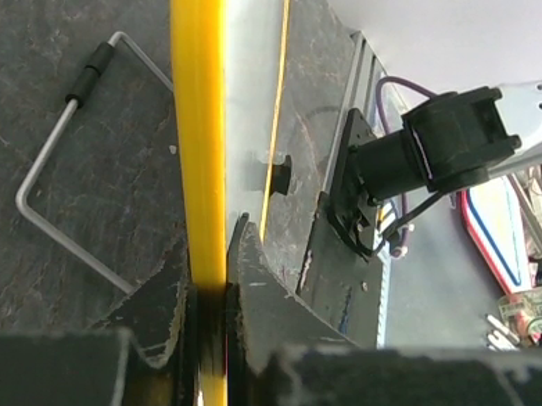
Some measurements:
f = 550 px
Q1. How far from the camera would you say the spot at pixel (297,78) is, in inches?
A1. roughly 21.9 inches

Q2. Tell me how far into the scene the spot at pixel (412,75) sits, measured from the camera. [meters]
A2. roughly 0.846 meters

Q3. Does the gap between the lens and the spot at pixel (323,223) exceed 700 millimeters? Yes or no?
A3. no

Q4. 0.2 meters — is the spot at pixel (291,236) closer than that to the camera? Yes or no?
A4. no

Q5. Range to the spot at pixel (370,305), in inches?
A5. roughly 20.5 inches

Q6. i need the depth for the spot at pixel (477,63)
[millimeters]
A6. roughly 818 millimeters

